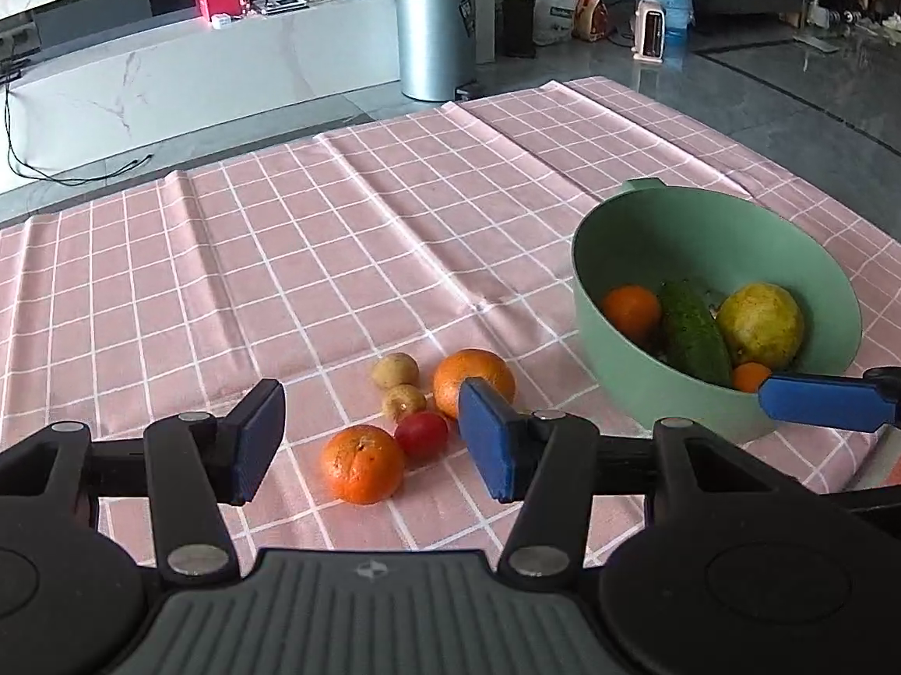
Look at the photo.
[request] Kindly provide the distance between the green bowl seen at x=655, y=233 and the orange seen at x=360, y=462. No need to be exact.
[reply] 27 centimeters
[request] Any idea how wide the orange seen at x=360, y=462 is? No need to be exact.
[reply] 4 centimeters
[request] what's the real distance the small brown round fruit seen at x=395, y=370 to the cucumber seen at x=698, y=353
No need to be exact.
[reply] 18 centimeters
